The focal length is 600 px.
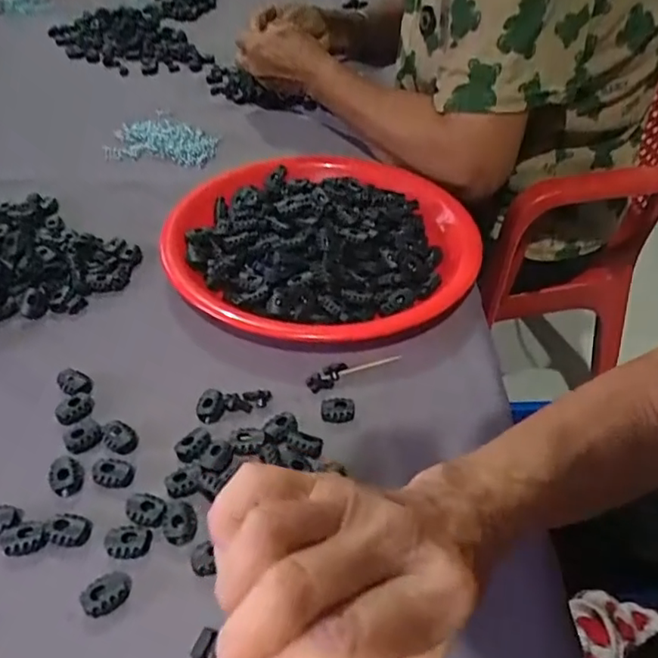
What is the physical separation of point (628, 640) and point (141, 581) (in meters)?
0.309

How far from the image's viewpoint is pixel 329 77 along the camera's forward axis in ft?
2.081

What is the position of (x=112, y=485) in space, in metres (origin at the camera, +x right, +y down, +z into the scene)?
(-0.124, 0.090, 0.344)

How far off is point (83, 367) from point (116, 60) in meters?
0.577

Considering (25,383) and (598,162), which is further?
(598,162)

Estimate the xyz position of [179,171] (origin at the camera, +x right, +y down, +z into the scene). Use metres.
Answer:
(-0.150, -0.159, 0.607)

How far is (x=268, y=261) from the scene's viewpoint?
0.476 meters

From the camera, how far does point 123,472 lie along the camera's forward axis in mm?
351

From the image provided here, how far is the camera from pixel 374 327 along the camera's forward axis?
41.9cm

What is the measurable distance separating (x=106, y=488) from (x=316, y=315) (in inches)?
7.14

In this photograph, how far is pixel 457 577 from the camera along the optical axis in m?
0.195

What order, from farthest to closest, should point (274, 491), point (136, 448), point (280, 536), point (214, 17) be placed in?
point (214, 17), point (136, 448), point (274, 491), point (280, 536)

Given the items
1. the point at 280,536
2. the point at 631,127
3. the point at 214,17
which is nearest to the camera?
the point at 280,536

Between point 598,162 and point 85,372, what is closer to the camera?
point 85,372

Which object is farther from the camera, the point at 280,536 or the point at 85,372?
the point at 85,372

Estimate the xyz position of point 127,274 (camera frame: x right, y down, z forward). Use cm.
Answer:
(-16.1, -4.3, 48.1)

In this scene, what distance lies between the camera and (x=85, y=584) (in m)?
0.304

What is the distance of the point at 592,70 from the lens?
57.1 centimetres

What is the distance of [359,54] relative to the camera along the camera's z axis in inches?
32.81

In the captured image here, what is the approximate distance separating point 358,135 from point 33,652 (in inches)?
21.40

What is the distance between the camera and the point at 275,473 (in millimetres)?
226

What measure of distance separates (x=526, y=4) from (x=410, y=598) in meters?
0.484

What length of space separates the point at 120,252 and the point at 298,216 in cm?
15.1
